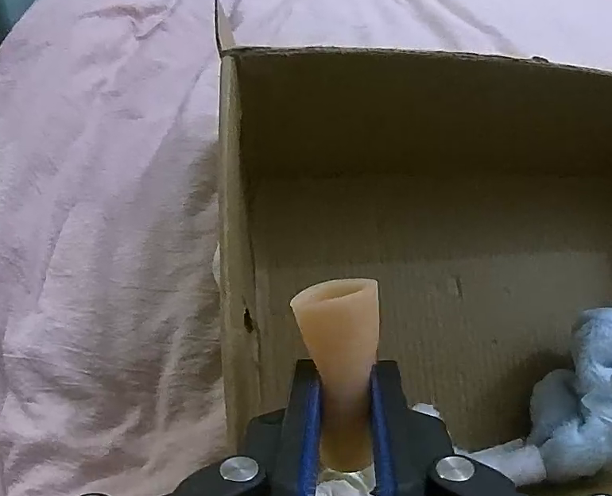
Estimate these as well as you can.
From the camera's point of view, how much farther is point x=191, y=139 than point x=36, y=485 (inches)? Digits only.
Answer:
5.8
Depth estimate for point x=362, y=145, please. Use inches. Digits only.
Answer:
9.1
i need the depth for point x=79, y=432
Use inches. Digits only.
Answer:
9.0
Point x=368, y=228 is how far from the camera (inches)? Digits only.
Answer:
10.2
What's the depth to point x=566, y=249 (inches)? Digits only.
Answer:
10.3
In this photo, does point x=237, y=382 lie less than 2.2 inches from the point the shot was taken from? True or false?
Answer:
false
